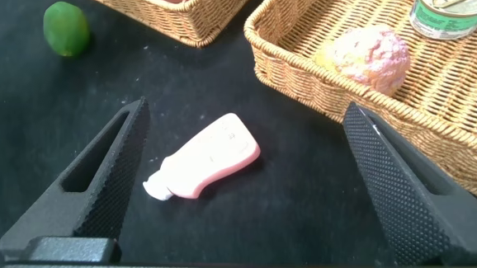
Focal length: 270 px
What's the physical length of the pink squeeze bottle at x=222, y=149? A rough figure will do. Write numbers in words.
one hundred thirteen millimetres

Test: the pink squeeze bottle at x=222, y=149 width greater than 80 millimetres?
no

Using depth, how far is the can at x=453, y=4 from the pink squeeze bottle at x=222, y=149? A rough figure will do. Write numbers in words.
two hundred fifty-one millimetres

